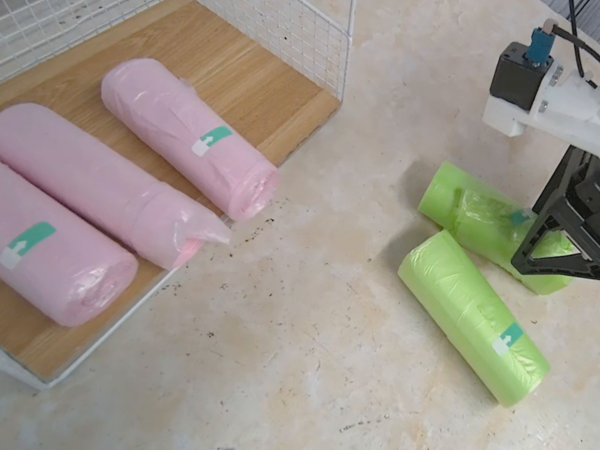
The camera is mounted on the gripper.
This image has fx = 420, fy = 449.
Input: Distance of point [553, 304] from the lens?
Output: ~32.6 cm.
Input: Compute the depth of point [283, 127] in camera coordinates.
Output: ~38.6 cm.
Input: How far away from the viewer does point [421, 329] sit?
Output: ~31.6 cm.
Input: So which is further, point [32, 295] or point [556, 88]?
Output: Point [32, 295].
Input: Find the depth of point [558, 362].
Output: ~30.4 cm.
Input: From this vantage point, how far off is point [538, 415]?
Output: ~28.6 cm.
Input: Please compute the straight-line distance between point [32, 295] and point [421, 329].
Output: ~23.9 cm.
